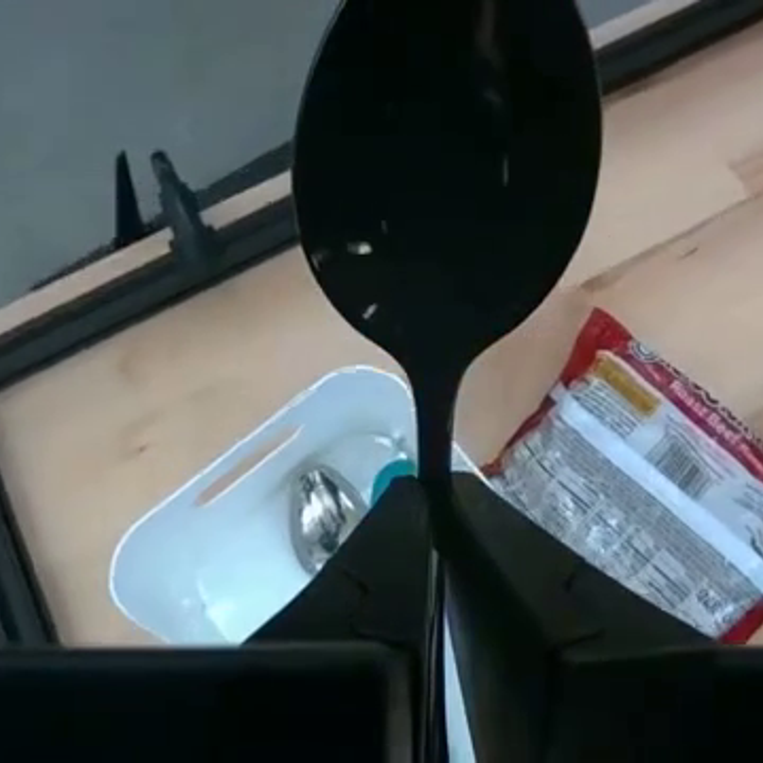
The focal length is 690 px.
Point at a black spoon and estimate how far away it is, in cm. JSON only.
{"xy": [446, 145], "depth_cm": 9.2}
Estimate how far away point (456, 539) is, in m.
0.086
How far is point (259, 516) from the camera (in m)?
0.327
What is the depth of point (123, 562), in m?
0.262
